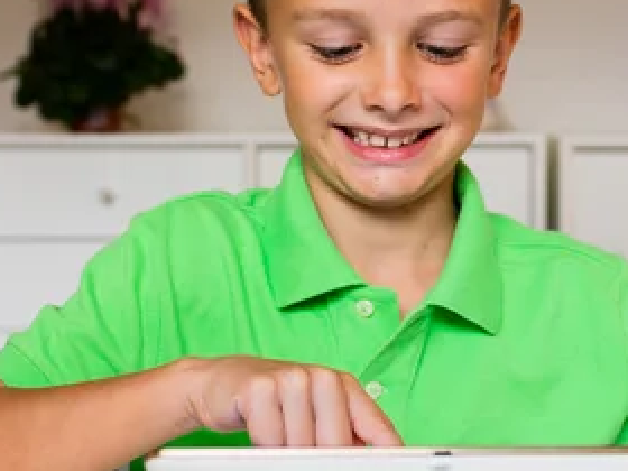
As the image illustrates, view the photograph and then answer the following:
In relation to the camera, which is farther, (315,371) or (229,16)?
(229,16)

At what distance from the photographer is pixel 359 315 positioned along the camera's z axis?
1.09 meters

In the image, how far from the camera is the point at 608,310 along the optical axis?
3.70 ft

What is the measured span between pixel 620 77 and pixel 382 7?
221 centimetres

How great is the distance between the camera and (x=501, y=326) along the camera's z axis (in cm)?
110

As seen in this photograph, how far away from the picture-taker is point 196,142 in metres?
2.63

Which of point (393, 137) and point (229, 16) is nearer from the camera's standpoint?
point (393, 137)

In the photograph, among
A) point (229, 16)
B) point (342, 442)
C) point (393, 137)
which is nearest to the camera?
point (342, 442)

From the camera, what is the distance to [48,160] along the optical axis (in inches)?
105

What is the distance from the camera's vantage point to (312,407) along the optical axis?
2.39 ft

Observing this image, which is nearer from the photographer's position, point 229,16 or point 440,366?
point 440,366

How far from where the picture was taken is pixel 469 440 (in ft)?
3.43

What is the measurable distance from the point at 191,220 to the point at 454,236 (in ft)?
0.73

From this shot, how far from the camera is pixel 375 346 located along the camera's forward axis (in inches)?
42.6

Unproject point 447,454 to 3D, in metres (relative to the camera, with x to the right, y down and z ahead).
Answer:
(0.05, 0.09, 0.55)

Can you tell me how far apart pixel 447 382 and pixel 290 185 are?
21 cm

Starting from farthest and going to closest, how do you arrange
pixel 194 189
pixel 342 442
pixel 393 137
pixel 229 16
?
pixel 229 16 > pixel 194 189 > pixel 393 137 > pixel 342 442

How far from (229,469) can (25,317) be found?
218 centimetres

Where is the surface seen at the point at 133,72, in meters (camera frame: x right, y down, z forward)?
(-0.36, -0.32, 2.73)

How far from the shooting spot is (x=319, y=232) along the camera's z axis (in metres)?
1.10

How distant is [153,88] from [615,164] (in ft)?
3.28

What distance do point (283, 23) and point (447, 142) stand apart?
0.51 feet

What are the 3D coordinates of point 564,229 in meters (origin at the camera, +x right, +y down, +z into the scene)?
(0.49, -0.01, 2.61)
